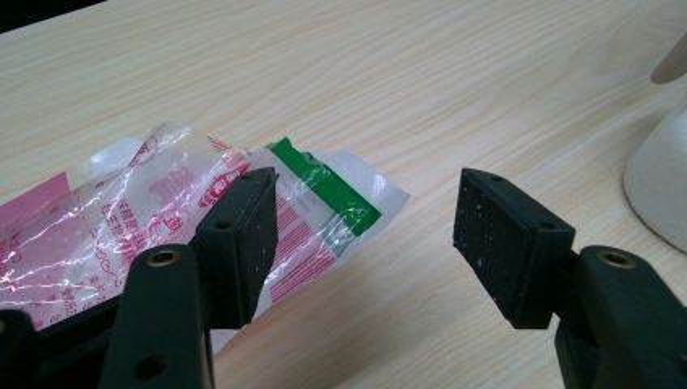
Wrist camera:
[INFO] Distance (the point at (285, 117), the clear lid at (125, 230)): Not visible
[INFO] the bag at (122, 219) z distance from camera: 15.3cm
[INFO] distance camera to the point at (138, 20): 33.2cm
